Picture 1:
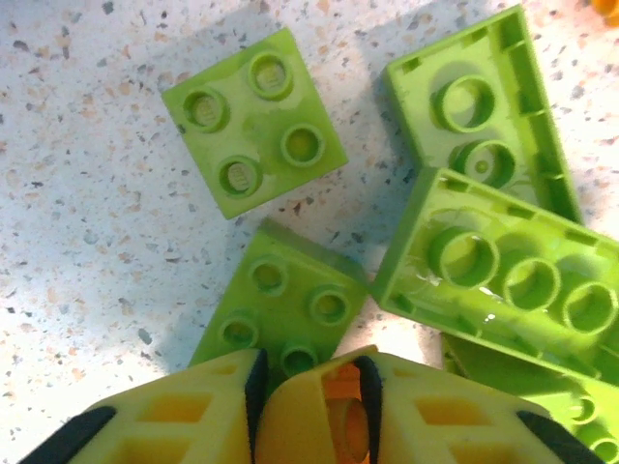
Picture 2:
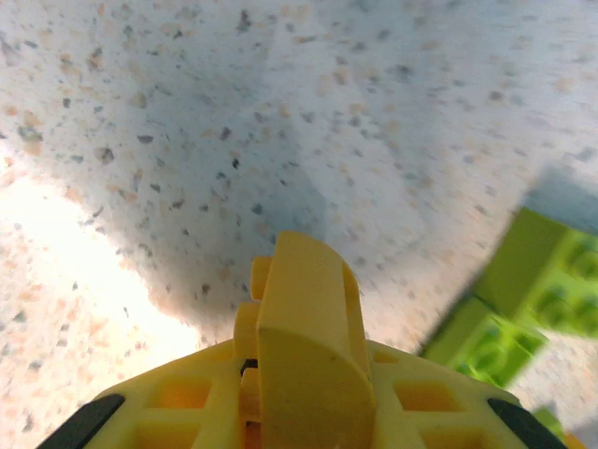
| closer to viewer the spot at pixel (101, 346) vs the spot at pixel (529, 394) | spot at pixel (101, 346) |
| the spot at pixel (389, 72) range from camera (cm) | 8.6 |
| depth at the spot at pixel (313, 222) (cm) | 9.7 |
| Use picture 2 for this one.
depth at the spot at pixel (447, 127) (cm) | 9.5 |
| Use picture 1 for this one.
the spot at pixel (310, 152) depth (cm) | 8.3 |
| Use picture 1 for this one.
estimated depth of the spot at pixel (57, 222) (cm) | 10.8 |
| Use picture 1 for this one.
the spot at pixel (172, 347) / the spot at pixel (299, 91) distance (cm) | 8.5 |
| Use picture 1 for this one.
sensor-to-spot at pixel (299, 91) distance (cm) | 8.1 |
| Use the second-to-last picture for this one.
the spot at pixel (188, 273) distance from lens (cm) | 11.0 |
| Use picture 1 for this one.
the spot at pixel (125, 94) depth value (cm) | 10.0 |
